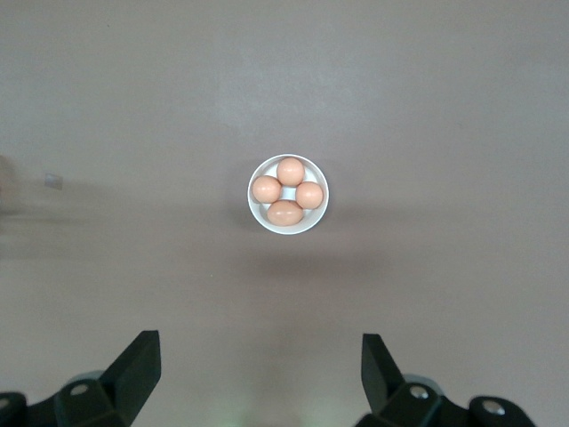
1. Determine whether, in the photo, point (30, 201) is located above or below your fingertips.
above
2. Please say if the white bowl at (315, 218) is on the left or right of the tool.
right
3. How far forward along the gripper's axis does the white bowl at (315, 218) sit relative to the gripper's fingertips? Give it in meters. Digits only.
0.360
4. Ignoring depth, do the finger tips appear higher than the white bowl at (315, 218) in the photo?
no
